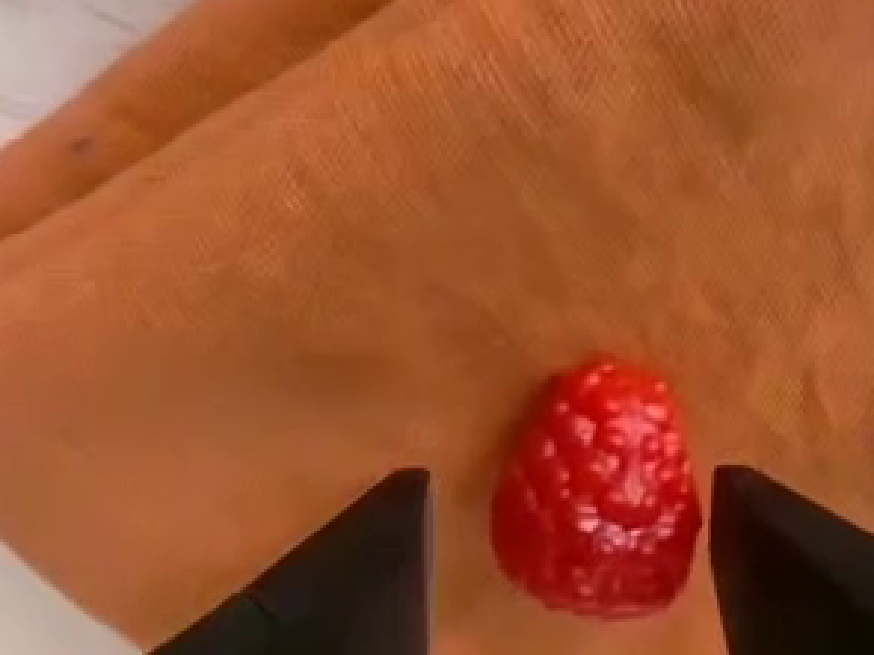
**Question:** In the real world, how wide is the red raspberry at (599, 490) in mm?
**Answer:** I'd say 21 millimetres.

**Question:** What is the distance between the camera and the red raspberry at (599, 490) in mm?
**Answer:** About 98 millimetres.

